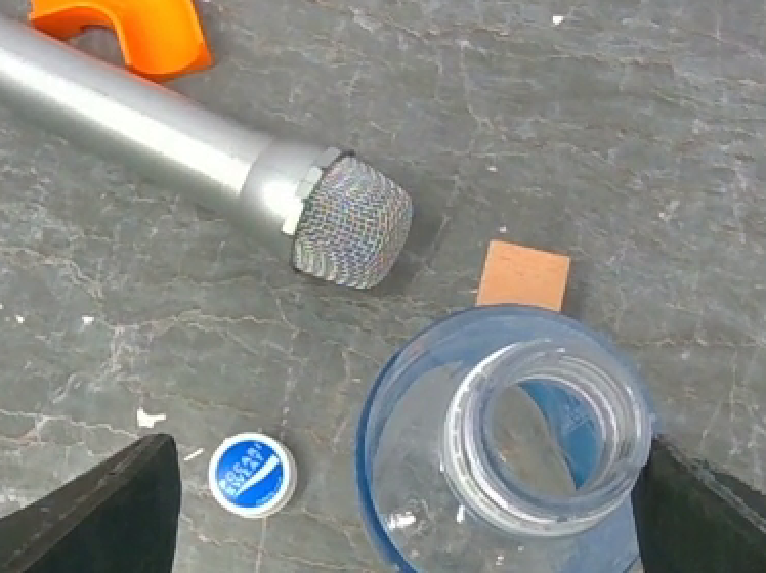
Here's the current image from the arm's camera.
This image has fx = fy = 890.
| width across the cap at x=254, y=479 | 3.1 cm |
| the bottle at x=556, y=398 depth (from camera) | 14.3 cm |
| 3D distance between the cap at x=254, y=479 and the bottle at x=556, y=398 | 19.2 cm |
